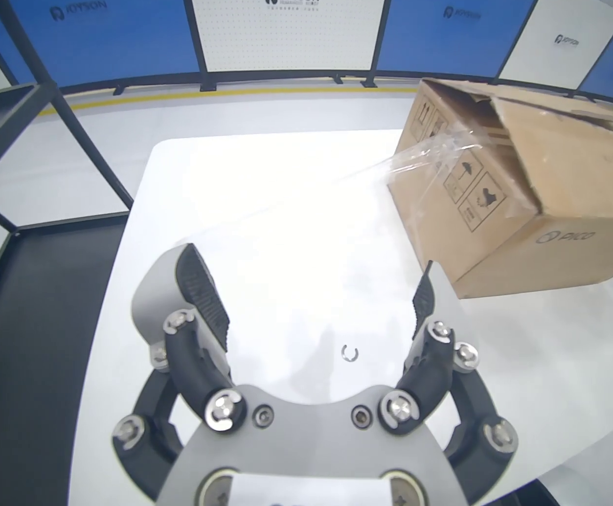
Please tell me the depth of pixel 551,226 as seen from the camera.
roughly 0.169 m

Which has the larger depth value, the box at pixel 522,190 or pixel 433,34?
pixel 433,34

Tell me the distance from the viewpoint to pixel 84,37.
roughly 1.490 m

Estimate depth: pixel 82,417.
roughly 0.212 m

